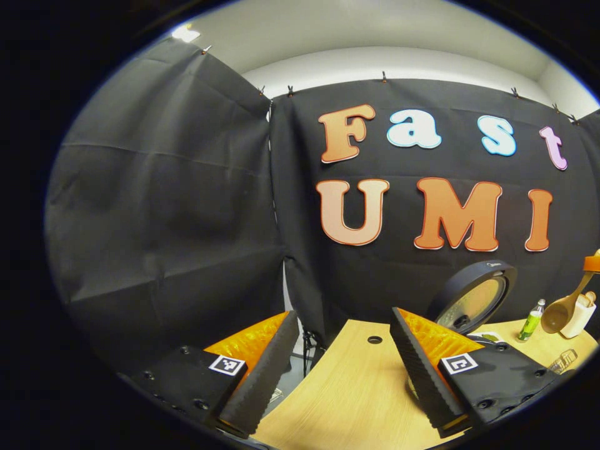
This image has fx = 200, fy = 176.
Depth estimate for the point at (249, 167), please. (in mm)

887

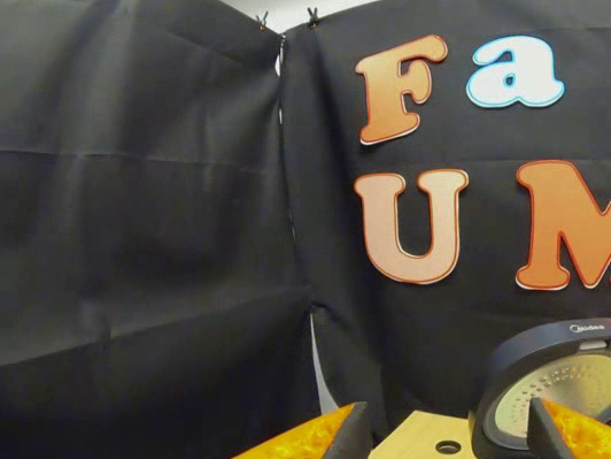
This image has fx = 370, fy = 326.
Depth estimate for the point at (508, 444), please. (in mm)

334

